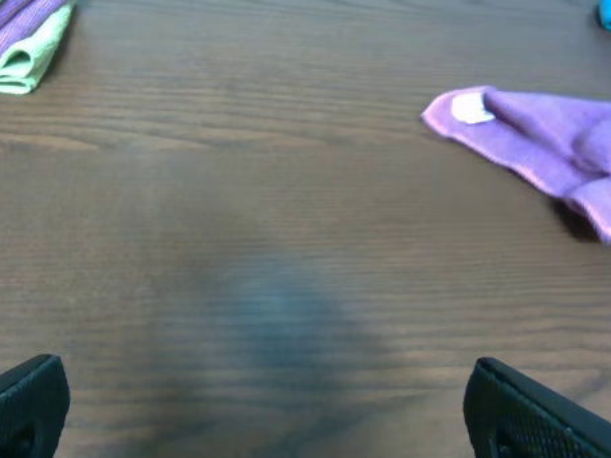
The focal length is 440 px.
Query: Find the distance between the surface at column 11, row 244 and the camera. In metres, please.
Result: 0.226
Query: Depth estimate for the surface at column 516, row 174, please. In metres, please.
Result: 0.340
Query: Next, the distance between the surface at column 516, row 174 and the surface at column 527, row 284. In metres, please.
Result: 0.101
Query: I want to know how far the surface at column 169, row 240 is from the camera. In metres, please.
Result: 0.247
Query: What's the range from the camera to the surface at column 527, row 284 (metres)?
Result: 0.276
Query: How far away from the viewer does the surface at column 113, row 427 sit (metres)?
Result: 0.183
